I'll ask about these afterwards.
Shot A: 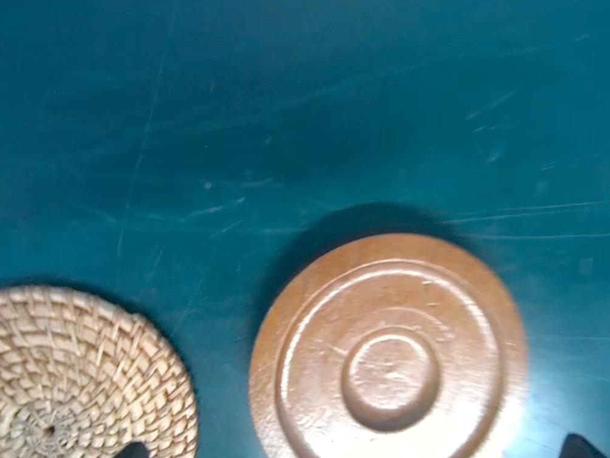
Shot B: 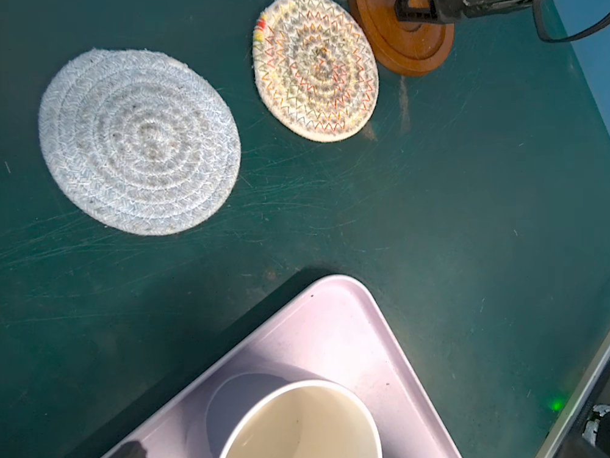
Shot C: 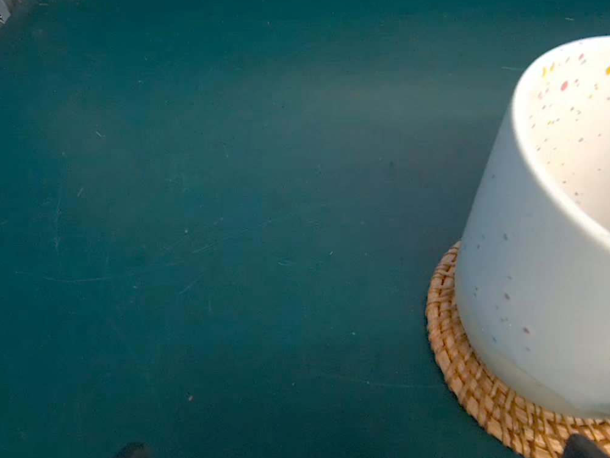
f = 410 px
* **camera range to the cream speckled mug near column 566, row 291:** 3.6 inches
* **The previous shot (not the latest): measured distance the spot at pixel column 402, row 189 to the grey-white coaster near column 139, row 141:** 7.7 inches
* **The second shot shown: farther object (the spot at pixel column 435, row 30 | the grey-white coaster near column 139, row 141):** The spot at pixel column 435, row 30
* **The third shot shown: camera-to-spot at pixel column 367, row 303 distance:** 7.1 inches
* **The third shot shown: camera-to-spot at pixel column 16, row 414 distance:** 6.7 inches
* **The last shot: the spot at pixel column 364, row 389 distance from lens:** 6.3 inches
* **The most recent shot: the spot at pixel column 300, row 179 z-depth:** 8.8 inches
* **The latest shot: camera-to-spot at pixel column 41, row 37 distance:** 12.7 inches
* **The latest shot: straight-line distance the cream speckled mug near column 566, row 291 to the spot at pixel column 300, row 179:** 6.0 inches
